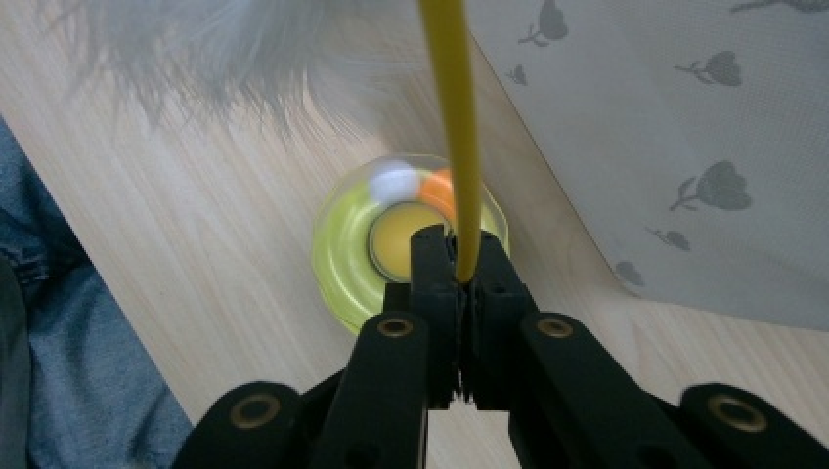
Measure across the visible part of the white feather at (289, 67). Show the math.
Real size: about 19.9 cm
Endpoints: (81, 67), (413, 67)
Apparent size = 413 - 81 = 332 px
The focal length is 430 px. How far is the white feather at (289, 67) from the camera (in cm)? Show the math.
Depth = focal length * real size / apparent size = 430 * 19.9 / 332 = 25.8 cm
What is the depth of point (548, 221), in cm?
26.6
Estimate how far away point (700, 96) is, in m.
0.14
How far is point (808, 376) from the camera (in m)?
0.27
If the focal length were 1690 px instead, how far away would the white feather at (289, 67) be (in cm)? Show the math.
Depth = focal length * real size / apparent size = 1690 * 19.9 / 332 = 101.3 cm
